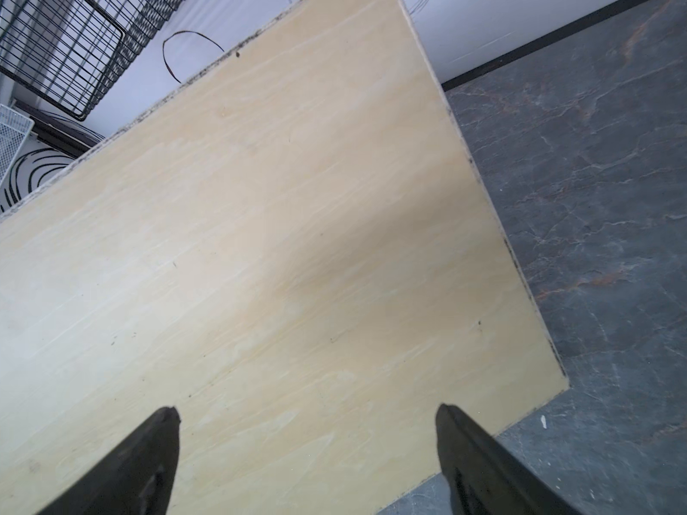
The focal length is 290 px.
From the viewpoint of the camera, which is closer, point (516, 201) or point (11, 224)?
point (11, 224)

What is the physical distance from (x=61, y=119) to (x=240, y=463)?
2.712ft

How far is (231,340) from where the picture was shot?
166 mm

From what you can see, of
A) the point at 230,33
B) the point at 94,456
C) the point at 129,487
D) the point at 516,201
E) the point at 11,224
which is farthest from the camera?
the point at 230,33

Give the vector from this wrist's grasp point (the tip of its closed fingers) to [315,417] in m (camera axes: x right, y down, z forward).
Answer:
(-0.007, 0.044, 0.087)

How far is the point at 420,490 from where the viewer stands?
28.7cm

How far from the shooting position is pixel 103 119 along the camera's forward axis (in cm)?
58.5

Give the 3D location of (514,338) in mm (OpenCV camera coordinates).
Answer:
(100, 45, 187)

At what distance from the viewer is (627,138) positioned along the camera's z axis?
29.7 cm

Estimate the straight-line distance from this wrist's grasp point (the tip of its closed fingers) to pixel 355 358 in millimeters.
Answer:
85

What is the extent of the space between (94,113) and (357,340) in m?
0.763

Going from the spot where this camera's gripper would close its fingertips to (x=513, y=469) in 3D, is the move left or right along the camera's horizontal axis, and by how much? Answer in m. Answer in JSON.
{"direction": "right", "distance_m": 0.050}

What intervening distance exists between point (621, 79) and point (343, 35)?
0.321 metres

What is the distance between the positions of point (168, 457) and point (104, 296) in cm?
11.7

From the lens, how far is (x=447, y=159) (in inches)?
6.53

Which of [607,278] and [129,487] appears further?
[607,278]

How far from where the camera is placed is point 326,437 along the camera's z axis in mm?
185

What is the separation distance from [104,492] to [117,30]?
0.541 meters

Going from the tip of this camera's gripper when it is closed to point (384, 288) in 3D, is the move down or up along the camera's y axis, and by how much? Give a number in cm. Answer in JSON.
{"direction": "up", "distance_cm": 3.3}

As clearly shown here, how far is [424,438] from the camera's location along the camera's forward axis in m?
0.192

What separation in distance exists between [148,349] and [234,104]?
0.141 metres

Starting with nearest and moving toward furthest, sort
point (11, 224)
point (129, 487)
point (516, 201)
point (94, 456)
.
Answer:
point (129, 487) → point (11, 224) → point (94, 456) → point (516, 201)

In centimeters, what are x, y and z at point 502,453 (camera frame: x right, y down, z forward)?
(3.9, 4.6, 7.8)

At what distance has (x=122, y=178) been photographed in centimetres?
14.2

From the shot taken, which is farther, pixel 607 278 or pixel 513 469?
pixel 607 278

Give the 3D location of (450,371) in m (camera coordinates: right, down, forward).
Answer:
(0.064, 0.065, 0.186)

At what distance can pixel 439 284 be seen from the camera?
0.579ft
